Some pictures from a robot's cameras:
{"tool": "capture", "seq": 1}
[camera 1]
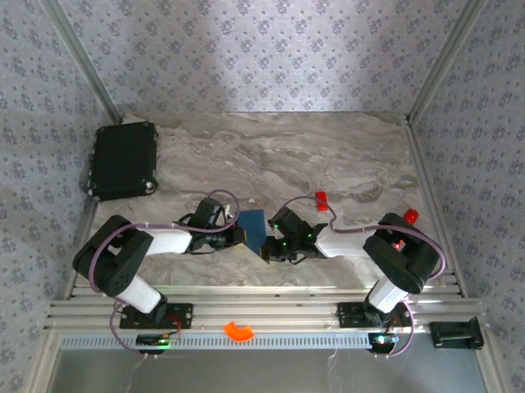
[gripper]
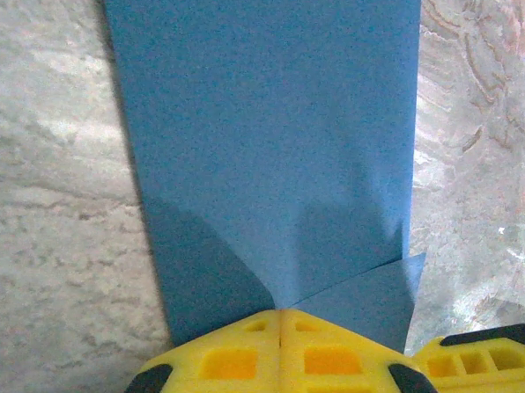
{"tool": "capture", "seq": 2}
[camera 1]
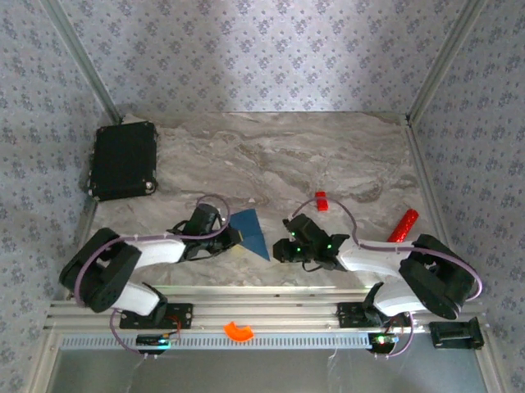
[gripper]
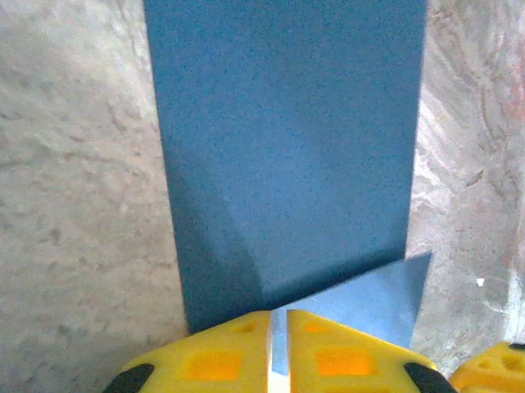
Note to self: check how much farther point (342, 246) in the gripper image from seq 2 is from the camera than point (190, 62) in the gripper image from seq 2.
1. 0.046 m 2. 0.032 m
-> 1
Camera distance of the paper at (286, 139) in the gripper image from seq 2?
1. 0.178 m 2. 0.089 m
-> 2
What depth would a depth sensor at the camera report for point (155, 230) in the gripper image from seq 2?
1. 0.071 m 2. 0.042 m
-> 1
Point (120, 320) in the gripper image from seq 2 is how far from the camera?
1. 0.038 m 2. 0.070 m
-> 2
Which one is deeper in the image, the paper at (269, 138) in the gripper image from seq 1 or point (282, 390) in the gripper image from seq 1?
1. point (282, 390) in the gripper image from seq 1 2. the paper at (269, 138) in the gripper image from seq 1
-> 2
